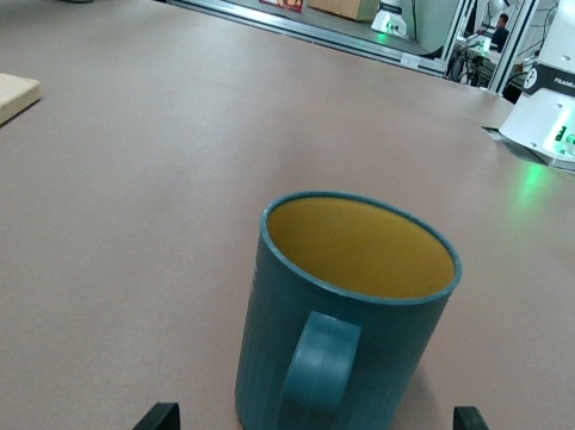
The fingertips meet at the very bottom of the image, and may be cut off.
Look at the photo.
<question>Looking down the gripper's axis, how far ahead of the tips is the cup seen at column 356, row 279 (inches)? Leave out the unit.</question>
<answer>2.3</answer>
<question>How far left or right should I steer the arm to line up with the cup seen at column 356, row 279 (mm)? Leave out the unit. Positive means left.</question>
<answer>-14</answer>
